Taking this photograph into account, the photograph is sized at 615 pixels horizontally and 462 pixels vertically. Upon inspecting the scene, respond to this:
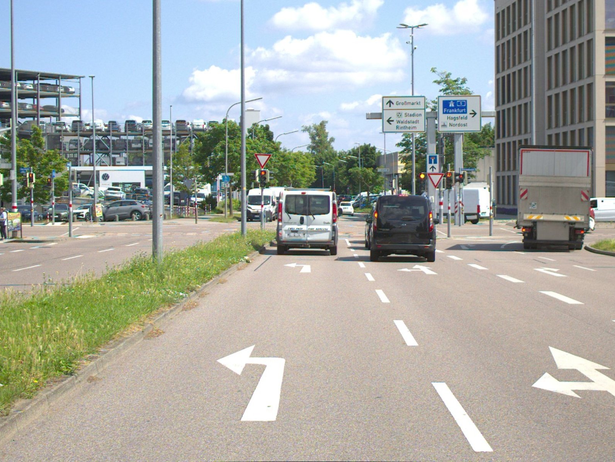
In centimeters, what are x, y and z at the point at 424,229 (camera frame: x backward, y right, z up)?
(-3589, 319, 4)

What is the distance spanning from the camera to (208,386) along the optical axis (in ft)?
36.7

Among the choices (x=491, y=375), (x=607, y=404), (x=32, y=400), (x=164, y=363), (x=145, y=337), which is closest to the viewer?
(x=32, y=400)

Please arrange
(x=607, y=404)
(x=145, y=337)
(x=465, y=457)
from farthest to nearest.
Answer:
(x=145, y=337) > (x=607, y=404) > (x=465, y=457)

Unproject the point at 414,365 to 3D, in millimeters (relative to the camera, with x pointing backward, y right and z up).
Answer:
(-12573, 1023, -1272)

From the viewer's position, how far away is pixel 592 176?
46513 mm

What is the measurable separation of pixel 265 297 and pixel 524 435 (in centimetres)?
1231

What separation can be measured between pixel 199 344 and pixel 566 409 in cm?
529

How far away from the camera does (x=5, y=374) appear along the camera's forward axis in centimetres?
1009

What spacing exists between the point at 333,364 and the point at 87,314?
116 inches

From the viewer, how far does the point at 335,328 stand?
16.2m

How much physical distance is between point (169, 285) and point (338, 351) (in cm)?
620

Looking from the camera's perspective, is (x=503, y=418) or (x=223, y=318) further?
(x=223, y=318)

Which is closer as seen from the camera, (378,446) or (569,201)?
(378,446)

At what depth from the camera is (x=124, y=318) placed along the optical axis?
1408 centimetres

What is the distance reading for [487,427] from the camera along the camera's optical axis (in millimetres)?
9190

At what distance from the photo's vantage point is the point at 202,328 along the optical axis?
16.1 m

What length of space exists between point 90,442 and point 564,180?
39.8 metres

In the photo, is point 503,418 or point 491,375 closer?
point 503,418

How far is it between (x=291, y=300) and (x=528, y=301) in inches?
148

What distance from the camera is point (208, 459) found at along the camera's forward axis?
26.3ft

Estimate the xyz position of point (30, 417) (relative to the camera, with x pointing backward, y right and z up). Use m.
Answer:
(-8.87, -1.87, -1.24)

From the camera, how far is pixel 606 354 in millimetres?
13539
